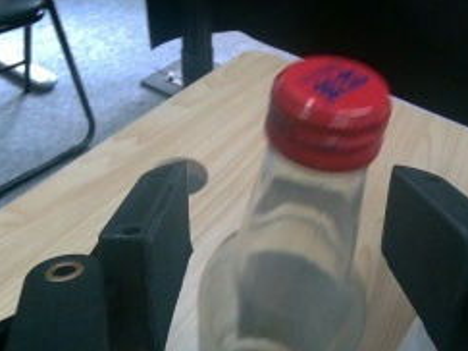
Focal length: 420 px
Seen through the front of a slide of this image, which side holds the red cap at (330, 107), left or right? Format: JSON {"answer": "right"}
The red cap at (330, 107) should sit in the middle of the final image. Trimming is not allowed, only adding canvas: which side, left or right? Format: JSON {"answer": "right"}
